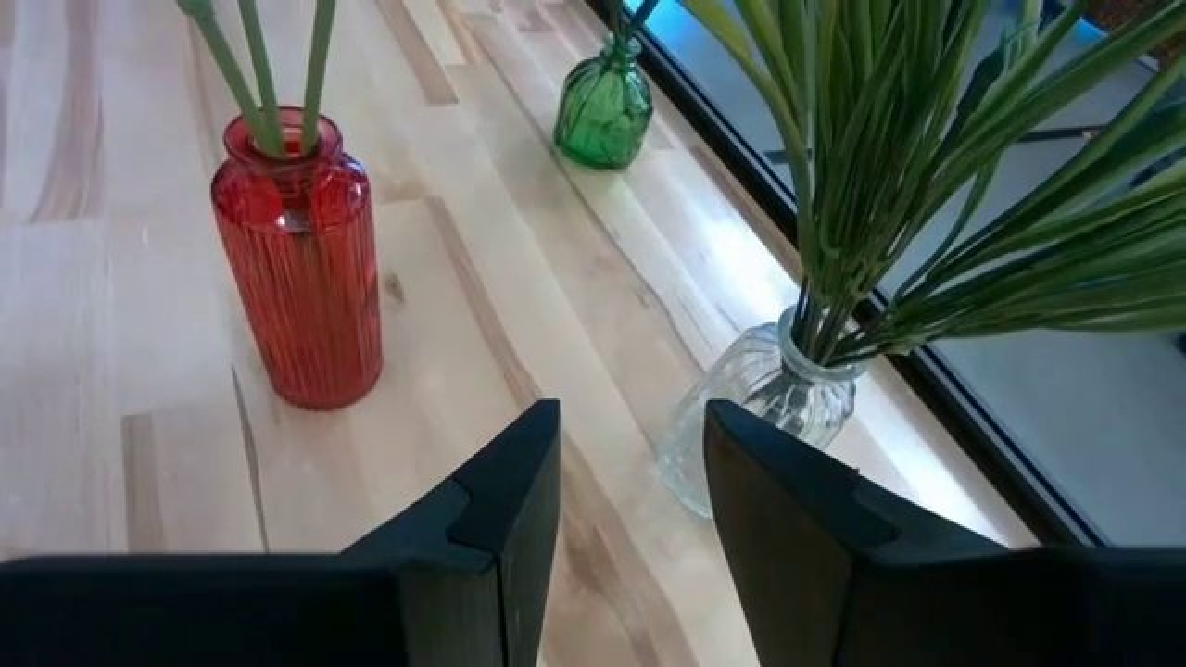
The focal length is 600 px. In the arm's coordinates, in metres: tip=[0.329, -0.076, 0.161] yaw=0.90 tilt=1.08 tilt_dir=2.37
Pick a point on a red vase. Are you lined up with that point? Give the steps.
Red vase: pixel (293, 201)
Where the gripper would land if lowered straight down: (529, 652)
Offset right in the picture ≈ -0.102 m
Offset up in the picture ≈ 0.106 m
Picture right, in the arm's axes = (cos(yaw), sin(yaw)) = (cos(0.90), sin(0.90)) = (0.622, 0.783)
Picture up, in the arm's axes = (-sin(yaw), cos(yaw)) = (-0.783, 0.622)
Move = offset right * picture right + offset up * picture up = -0.102 * (0.622, 0.783) + 0.106 * (-0.783, 0.622) = (-0.146, -0.014) m
New position = tip + move = (0.329, -0.076) + (-0.146, -0.014) = (0.183, -0.090) m
Distance to move = sqrt((-0.146)^2 + (-0.014)^2) = 0.147 m
Lined up (within 0.02 m)? 0.147 >= 0.02, so no
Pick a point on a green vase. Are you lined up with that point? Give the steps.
Green vase: pixel (603, 117)
Where the gripper would land if lowered straight down: (529, 652)
Offset right in the picture ≈ 0.021 m
Offset up in the picture ≈ 0.322 m
Picture right, in the arm's axes = (cos(yaw), sin(yaw)) = (cos(0.90), sin(0.90)) = (0.622, 0.783)
Picture up, in the arm's axes = (-sin(yaw), cos(yaw)) = (-0.783, 0.622)
Move = offset right * picture right + offset up * picture up = 0.021 * (0.622, 0.783) + 0.322 * (-0.783, 0.622) = (-0.239, 0.217) m
New position = tip + move = (0.329, -0.076) + (-0.239, 0.217) = (0.090, 0.141) m
Distance to move = sqrt((-0.239)^2 + 0.217^2) = 0.323 m
Lined up (within 0.02 m)? 0.323 >= 0.02, so no
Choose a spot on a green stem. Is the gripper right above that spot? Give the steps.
Green stem: pixel (319, 75)
Where the gripper would land if lowered straight down: (529, 652)
Offset right in the picture ≈ -0.090 m
Offset up in the picture ≈ 0.112 m
Picture right, in the arm's axes = (cos(yaw), sin(yaw)) = (cos(0.90), sin(0.90)) = (0.622, 0.783)
Picture up, in the arm's axes = (-sin(yaw), cos(yaw)) = (-0.783, 0.622)
Move = offset right * picture right + offset up * picture up = -0.090 * (0.622, 0.783) + 0.112 * (-0.783, 0.622) = (-0.144, -0.001) m
New position = tip + move = (0.329, -0.076) + (-0.144, -0.001) = (0.185, -0.077) m
Distance to move = sqrt((-0.144)^2 + (-0.001)^2) = 0.144 m
Lined up (within 0.02 m)? 0.144 >= 0.02, so no
